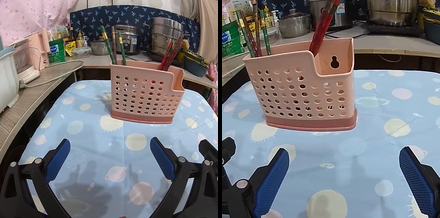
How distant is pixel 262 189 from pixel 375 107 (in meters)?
0.287

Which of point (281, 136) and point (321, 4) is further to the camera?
point (321, 4)

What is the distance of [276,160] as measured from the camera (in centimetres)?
9.3

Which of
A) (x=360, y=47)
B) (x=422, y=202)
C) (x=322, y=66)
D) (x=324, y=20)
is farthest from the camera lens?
(x=360, y=47)

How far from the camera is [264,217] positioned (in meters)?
0.172

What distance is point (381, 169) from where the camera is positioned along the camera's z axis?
0.212 metres

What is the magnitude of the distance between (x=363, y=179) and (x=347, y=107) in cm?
11.5

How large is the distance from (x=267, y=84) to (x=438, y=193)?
268 millimetres

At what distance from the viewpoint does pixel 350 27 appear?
838mm

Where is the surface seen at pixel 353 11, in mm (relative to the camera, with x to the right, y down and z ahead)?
(144, -678, 973)

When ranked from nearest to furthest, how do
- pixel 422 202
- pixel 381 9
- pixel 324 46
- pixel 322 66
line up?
pixel 422 202 → pixel 324 46 → pixel 322 66 → pixel 381 9

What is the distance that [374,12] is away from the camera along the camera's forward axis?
65.0cm

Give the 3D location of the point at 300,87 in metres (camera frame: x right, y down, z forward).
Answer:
(-0.047, -0.033, 0.247)

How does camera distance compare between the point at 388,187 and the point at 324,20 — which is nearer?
the point at 388,187

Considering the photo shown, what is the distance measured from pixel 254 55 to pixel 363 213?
306mm

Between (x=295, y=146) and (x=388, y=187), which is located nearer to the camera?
(x=388, y=187)

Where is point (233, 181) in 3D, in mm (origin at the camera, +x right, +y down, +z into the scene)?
(-167, 121, 219)

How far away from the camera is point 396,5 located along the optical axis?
1.874ft

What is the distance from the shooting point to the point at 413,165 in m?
0.081

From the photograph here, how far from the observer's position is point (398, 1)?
0.556 meters

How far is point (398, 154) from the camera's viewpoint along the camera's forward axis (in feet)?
0.739

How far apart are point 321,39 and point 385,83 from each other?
217 mm

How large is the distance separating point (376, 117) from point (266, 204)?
262 millimetres
